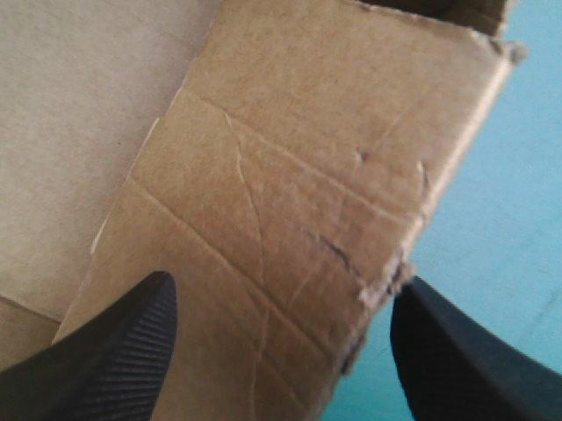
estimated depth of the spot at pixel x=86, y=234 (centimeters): 21
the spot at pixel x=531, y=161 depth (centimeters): 20
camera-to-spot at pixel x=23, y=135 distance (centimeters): 20
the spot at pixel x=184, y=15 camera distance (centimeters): 19
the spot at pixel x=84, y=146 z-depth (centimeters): 20
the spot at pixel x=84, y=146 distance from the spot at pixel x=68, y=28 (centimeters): 5
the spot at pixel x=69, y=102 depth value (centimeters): 20
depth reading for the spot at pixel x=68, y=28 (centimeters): 19
